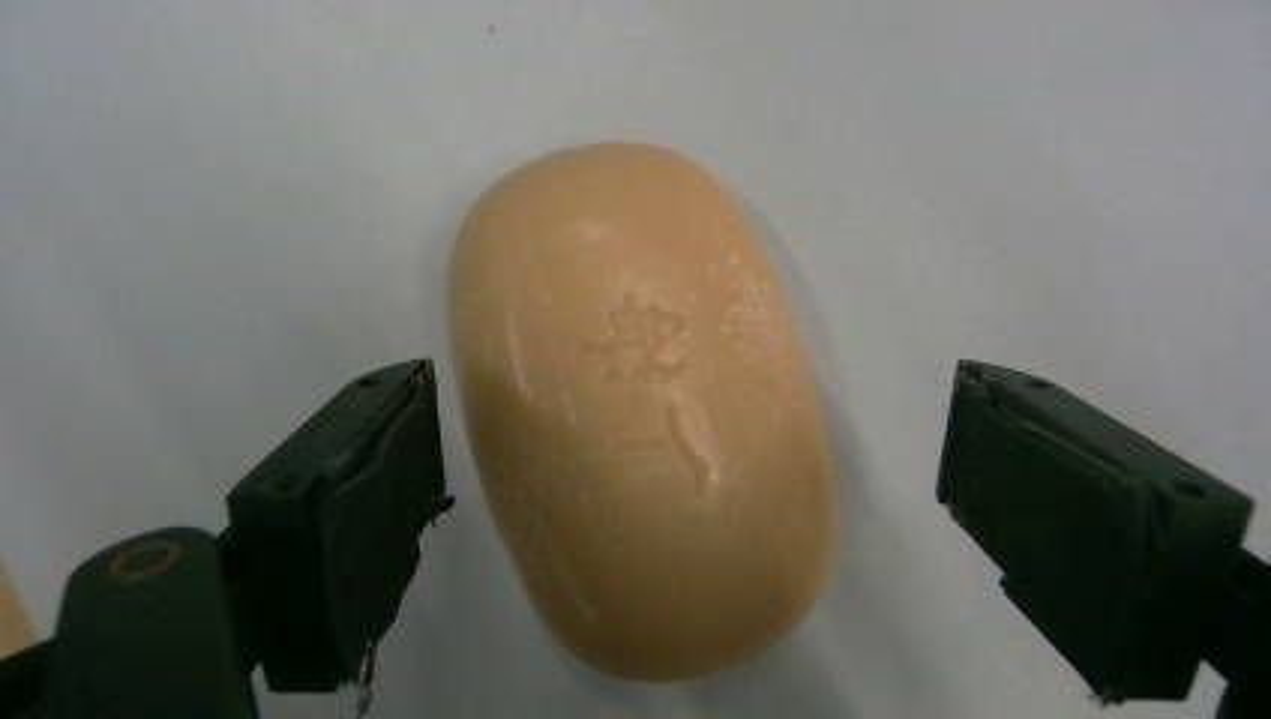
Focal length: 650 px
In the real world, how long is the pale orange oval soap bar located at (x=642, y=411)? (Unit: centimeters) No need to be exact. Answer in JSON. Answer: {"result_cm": 9}
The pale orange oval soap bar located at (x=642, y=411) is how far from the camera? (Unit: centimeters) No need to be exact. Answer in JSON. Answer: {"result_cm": 10}
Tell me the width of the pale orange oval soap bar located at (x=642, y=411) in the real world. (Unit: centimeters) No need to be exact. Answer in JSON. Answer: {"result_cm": 6}
